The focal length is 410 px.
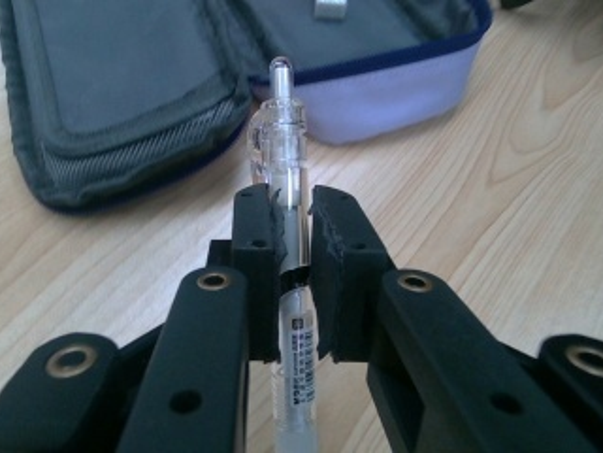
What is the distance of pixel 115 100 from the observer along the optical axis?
0.169 metres

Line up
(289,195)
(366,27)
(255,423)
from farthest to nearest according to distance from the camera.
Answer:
1. (366,27)
2. (255,423)
3. (289,195)

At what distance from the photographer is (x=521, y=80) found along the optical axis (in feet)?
0.818

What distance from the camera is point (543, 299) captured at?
18.2cm

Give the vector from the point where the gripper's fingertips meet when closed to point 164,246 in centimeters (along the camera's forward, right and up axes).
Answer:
(5.3, -5.6, -0.6)

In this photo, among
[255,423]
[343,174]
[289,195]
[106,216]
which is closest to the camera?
[289,195]

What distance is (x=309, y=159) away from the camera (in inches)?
7.76

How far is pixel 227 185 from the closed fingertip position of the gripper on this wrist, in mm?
81

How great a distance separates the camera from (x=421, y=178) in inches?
7.97

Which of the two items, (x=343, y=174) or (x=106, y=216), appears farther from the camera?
(x=343, y=174)

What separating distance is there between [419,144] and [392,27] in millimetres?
80

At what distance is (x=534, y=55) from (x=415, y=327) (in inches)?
10.42

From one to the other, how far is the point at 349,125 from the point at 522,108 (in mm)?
111

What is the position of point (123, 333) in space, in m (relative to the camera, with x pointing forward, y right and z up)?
(0.146, -0.066, -0.039)

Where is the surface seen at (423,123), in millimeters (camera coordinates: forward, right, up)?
(220, 63, 54)

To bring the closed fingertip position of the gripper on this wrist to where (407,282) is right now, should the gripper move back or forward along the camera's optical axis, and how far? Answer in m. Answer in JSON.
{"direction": "back", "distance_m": 0.036}

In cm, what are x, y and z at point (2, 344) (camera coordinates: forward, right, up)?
(13.7, -10.7, -4.2)

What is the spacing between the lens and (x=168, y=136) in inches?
6.39

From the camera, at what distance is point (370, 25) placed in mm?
241

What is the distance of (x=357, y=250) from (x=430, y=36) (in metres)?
0.205

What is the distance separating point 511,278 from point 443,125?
0.281 feet

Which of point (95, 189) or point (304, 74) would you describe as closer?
point (95, 189)

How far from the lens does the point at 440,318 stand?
0.066 m

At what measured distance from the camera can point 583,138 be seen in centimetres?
23.4

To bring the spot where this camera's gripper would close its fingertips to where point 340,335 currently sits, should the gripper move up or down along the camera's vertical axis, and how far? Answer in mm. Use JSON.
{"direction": "down", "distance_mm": 20}

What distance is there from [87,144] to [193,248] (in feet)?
0.198

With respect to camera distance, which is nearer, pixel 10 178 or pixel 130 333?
pixel 130 333
